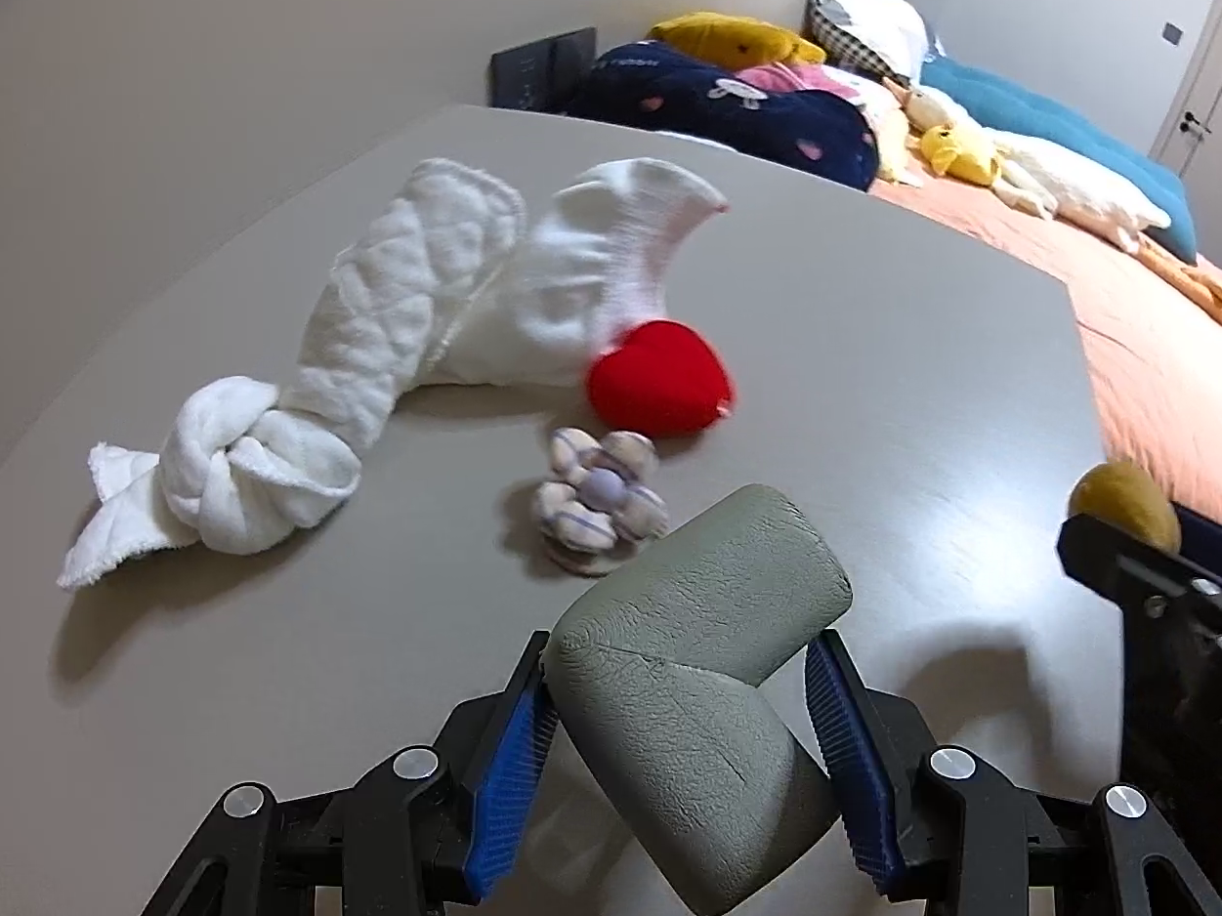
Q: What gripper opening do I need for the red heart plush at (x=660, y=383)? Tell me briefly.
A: Approximately 4.4 cm.
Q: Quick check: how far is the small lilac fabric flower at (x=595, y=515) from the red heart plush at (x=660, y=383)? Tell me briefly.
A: About 5.0 cm, straight-line.
